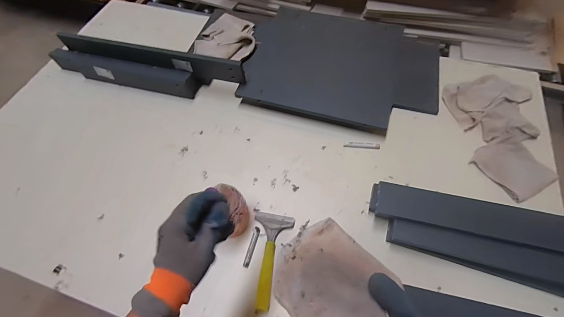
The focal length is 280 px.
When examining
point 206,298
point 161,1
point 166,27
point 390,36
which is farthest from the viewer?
point 161,1

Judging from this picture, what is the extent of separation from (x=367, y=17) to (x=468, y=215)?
1306 mm

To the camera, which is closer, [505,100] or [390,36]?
[505,100]

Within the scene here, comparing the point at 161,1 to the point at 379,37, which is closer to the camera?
the point at 379,37

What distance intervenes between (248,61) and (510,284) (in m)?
0.898

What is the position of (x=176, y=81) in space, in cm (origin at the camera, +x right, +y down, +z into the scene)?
(-34.9, -25.6, 91.7)

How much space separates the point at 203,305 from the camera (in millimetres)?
611

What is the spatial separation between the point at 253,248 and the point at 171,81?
2.030ft

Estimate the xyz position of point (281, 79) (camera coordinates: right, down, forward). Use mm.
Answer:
(-1, -248, 868)

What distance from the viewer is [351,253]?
1.054ft

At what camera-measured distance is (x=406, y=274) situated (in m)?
0.641

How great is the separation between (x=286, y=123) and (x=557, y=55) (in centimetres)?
185.9

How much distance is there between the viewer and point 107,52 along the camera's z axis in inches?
36.87

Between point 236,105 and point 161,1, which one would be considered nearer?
point 236,105

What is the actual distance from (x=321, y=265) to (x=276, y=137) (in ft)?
1.765

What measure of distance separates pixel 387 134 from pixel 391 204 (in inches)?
9.97

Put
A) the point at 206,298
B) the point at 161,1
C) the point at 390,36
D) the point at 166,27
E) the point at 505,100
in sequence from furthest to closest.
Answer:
the point at 161,1 → the point at 166,27 → the point at 390,36 → the point at 505,100 → the point at 206,298

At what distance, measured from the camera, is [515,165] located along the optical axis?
74.8 cm

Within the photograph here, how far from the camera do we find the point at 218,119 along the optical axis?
86.8 centimetres

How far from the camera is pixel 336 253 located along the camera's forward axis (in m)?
0.323

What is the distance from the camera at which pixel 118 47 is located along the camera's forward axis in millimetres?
932

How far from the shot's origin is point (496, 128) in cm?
79.3

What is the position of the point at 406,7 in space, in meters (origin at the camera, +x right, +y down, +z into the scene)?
(0.667, -0.808, 1.481)
